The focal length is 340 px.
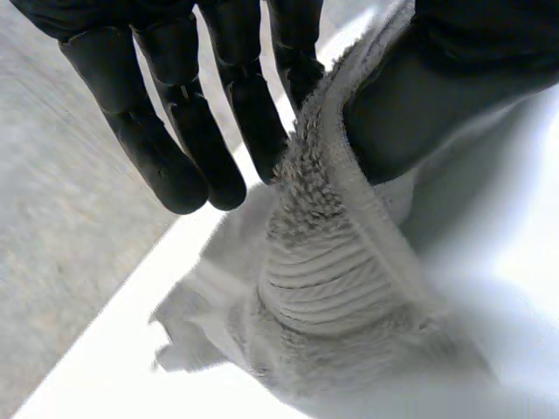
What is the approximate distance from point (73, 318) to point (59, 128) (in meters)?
0.329

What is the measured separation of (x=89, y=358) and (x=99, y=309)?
13.8 cm

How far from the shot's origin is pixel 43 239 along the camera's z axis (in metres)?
0.570

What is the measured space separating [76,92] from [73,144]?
0.300ft

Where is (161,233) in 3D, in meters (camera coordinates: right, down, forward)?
(-0.234, 0.041, 0.674)

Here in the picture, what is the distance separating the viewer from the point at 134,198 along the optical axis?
2.129ft

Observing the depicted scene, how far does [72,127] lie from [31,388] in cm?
44.1

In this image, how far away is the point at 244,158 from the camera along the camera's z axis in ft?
2.190

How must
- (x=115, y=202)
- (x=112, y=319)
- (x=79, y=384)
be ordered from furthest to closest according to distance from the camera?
(x=115, y=202), (x=112, y=319), (x=79, y=384)

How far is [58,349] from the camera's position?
0.580 metres

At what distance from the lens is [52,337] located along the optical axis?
1.893 feet

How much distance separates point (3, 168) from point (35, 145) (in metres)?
0.058

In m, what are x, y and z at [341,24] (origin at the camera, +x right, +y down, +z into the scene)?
(0.166, -0.515, 0.930)

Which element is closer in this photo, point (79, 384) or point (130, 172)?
point (79, 384)

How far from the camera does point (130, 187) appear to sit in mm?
645

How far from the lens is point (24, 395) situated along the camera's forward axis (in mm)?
555

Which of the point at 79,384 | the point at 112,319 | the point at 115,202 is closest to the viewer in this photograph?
the point at 79,384

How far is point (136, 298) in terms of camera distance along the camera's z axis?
534 mm

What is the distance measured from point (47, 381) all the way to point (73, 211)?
279 millimetres

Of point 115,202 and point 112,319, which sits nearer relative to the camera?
point 112,319

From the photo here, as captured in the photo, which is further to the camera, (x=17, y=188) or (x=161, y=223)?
(x=161, y=223)

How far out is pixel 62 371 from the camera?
1.754 feet

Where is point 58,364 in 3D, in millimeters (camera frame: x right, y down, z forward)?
(-375, 257, 572)
